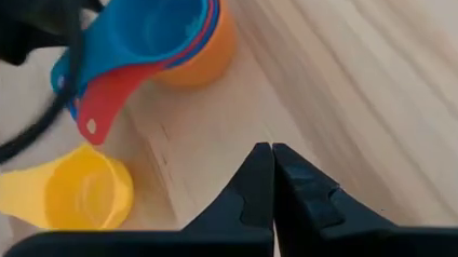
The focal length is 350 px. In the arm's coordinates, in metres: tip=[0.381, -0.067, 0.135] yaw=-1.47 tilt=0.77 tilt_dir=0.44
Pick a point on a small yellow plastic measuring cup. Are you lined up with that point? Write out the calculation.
Small yellow plastic measuring cup: at (68, 194)
Spot straight below the gripper: (320, 193)
Offset right in the picture ≈ -0.189 m
Offset up in the picture ≈ 0.000 m
Picture right, in the arm's axes = (cos(yaw), sin(yaw)) = (cos(-1.47), sin(-1.47)) = (0.101, -0.995)
Picture up, in the arm's axes = (-sin(yaw), cos(yaw)) = (0.995, 0.101)
Move = offset right * picture right + offset up * picture up = -0.189 * (0.101, -0.995) + 0.000 * (0.995, 0.101) = (-0.019, 0.188) m
Goal = tip + move = (0.381, -0.067) + (-0.019, 0.188) = (0.362, 0.121) m
Length of the move = sqrt((-0.019)^2 + 0.188^2) = 0.189 m
Lined up (within 0.02 m)? 0.189 >= 0.02, so no
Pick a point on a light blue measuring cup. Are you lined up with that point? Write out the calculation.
Light blue measuring cup: at (148, 24)
Spot straight below the gripper: (320, 193)
Offset right in the picture ≈ -0.115 m
Offset up in the picture ≈ 0.123 m
Picture right, in the arm's axes = (cos(yaw), sin(yaw)) = (cos(-1.47), sin(-1.47)) = (0.101, -0.995)
Picture up, in the arm's axes = (-sin(yaw), cos(yaw)) = (0.995, 0.101)
Move = offset right * picture right + offset up * picture up = -0.115 * (0.101, -0.995) + 0.123 * (0.995, 0.101) = (0.111, 0.127) m
Goal = tip + move = (0.381, -0.067) + (0.111, 0.127) = (0.492, 0.060) m
Length of the move = sqrt(0.111^2 + 0.127^2) = 0.169 m
Lined up (within 0.02 m)? 0.169 >= 0.02, so no
